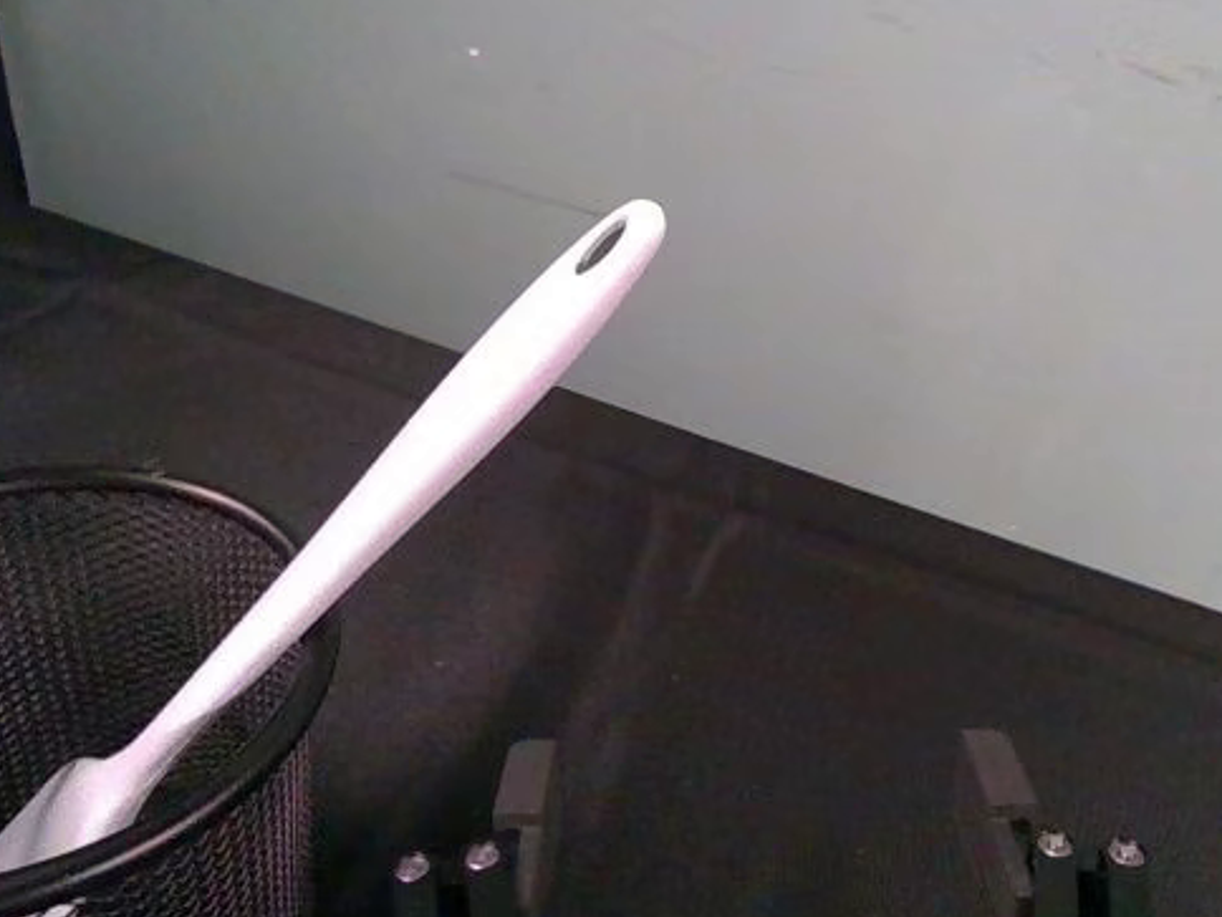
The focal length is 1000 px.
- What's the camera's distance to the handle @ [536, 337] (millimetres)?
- 136 millimetres
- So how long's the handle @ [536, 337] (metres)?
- 0.109 metres
